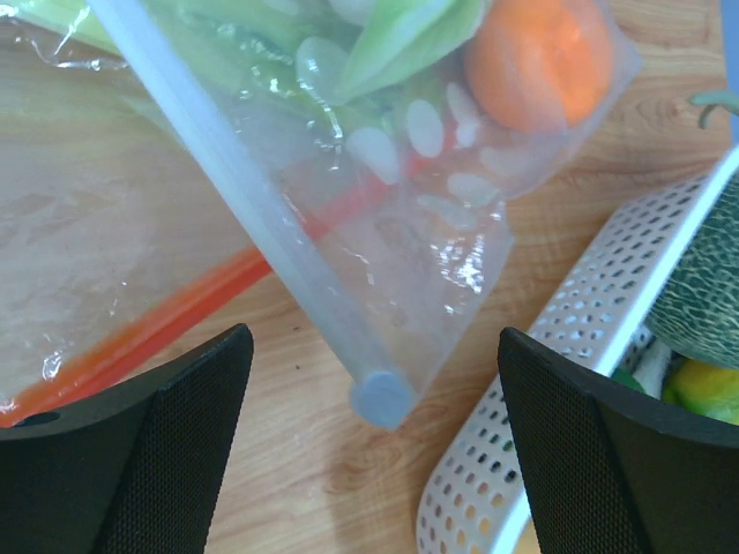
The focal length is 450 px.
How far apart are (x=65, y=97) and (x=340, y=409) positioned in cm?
18.2

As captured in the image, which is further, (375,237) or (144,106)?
(375,237)

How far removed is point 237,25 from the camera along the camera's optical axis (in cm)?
19.3

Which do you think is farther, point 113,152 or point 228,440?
point 113,152

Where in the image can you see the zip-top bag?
(439, 266)

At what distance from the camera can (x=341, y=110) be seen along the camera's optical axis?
212 millimetres

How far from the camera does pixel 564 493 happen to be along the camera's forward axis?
9.8 centimetres

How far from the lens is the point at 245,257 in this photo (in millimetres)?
164

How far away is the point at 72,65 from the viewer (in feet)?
0.571

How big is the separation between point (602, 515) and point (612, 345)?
13.2 centimetres

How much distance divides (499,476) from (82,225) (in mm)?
207

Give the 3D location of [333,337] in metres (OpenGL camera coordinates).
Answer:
(-0.012, -0.016, -0.127)

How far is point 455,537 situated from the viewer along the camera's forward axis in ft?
0.650

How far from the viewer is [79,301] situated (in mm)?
183

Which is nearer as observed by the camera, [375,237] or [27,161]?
[27,161]

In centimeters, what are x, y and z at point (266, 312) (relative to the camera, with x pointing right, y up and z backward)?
(-5.3, -1.5, -21.7)

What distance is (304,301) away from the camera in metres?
0.125

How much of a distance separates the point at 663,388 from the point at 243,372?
31.6 cm
